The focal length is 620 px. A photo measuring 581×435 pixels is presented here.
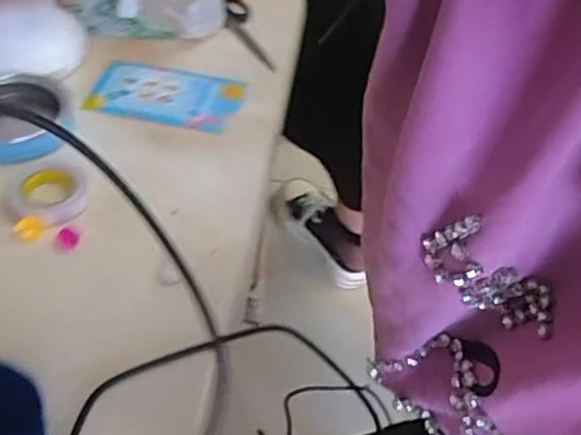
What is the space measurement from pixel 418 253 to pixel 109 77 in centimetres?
46.4

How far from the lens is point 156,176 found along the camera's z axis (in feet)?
1.76

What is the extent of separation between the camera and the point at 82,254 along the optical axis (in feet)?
1.53

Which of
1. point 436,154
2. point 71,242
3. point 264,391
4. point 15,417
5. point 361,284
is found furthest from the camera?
point 361,284

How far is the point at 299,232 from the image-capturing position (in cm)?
108.0

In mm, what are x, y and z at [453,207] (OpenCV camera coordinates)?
(60, -4, 229)

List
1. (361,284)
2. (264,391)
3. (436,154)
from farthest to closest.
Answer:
(361,284) > (264,391) > (436,154)

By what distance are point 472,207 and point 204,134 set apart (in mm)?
395

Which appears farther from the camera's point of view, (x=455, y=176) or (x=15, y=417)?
(x=15, y=417)

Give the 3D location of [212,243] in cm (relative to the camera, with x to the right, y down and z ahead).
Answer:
(-6.1, 2.0, 48.8)

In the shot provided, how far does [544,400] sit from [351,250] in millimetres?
799

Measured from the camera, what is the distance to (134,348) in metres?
0.41

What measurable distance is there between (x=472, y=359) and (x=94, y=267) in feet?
0.97

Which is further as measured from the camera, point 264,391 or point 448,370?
point 264,391

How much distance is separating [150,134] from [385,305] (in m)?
0.35

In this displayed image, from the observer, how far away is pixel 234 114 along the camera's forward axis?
23.76 inches

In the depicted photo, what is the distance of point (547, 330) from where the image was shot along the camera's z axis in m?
0.24

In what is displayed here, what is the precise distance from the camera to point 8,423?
1.143 ft

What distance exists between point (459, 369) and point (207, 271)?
0.803ft

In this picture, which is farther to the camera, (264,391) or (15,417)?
(264,391)

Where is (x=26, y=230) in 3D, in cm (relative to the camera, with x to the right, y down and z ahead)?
(-19.8, 1.0, 46.4)

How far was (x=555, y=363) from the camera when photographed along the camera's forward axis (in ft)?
0.75

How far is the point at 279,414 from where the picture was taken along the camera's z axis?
2.339ft
